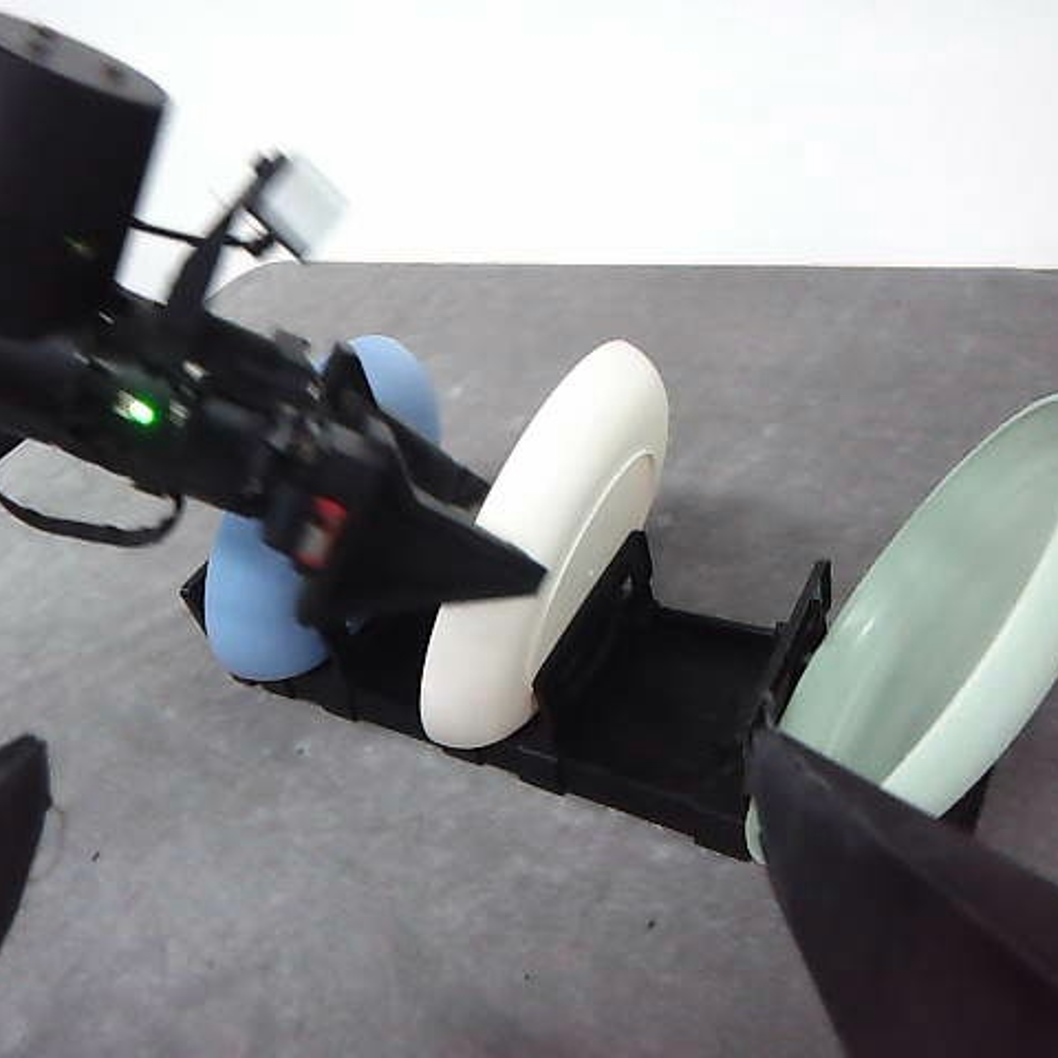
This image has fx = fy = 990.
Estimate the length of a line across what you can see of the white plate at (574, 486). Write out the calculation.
Physical size ≈ 17.7 cm
Edge pixels: (432, 739), (649, 362)
Apparent size = sqrt((649 - 432)^2 + (739 - 362)^2) = 435 px
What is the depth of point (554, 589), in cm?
37.8
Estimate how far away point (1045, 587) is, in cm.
27.2
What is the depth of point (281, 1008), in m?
0.44
